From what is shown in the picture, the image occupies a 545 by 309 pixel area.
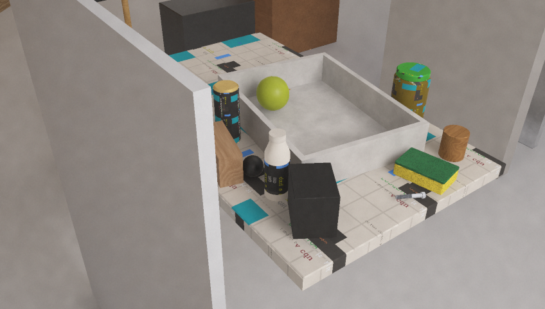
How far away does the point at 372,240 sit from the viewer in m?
0.871

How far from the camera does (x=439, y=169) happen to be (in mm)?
982

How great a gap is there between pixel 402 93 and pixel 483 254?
1082 millimetres

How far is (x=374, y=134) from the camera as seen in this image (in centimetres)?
114.0

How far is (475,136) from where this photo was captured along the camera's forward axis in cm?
232.8

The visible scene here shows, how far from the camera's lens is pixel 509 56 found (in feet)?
6.770

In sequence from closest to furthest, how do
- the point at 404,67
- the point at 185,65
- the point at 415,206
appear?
the point at 415,206 < the point at 404,67 < the point at 185,65

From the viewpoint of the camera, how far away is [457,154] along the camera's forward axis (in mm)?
1046

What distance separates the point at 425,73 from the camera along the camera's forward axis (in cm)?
110.2

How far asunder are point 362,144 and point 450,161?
21.3 centimetres

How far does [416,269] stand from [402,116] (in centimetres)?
94.9

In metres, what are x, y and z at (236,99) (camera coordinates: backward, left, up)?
(-1.047, 0.074, 0.112)

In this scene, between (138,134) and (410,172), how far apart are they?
0.541m

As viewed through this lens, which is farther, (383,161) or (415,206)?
(383,161)

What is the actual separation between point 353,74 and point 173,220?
0.686 metres

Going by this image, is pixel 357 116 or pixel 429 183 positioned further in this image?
pixel 357 116

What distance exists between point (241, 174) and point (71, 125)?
382 millimetres

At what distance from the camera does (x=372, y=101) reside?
117.9 centimetres

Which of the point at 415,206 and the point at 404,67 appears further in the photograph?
the point at 404,67

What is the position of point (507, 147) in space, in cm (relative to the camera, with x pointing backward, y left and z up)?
(-221.5, -101.5, 3.2)

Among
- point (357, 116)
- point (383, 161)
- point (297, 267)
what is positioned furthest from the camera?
point (357, 116)

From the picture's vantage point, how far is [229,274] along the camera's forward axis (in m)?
1.839

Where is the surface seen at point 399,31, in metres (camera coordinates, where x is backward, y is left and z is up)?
(-2.493, -0.617, 0.599)
